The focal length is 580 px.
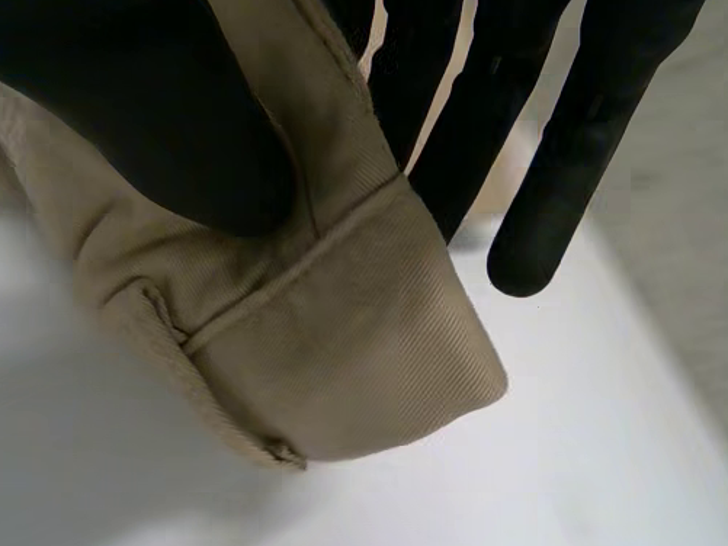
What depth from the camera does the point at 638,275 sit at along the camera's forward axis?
0.641 m

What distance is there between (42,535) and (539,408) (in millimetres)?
285

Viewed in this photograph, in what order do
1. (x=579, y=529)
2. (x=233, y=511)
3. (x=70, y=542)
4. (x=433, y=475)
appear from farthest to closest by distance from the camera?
(x=579, y=529) > (x=433, y=475) > (x=233, y=511) > (x=70, y=542)

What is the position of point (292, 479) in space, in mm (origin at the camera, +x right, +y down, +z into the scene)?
(-24, 71, 194)

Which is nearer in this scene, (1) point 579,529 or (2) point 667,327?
(1) point 579,529

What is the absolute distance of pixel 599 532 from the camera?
328 mm

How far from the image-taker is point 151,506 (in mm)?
156

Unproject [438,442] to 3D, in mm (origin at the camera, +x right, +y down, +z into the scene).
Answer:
(34, 78, 262)

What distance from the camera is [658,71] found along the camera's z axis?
0.612 meters

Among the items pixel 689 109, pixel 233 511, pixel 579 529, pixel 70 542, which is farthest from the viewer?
pixel 689 109

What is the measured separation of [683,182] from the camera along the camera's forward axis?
0.608 meters

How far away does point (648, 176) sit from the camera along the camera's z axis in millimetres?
627

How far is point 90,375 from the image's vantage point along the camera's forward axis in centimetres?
16.2

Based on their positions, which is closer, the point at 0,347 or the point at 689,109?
the point at 0,347

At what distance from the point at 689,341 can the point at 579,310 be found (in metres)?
0.200

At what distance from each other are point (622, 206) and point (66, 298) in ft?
2.013

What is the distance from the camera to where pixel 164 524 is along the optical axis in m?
0.156

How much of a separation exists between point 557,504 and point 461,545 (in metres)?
0.097

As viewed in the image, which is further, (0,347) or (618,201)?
(618,201)

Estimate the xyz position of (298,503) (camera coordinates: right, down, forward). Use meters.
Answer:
(-0.022, 0.077, 0.191)

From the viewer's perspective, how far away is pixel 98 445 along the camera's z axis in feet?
0.505

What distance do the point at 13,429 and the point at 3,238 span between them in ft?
0.185

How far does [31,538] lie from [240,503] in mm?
60
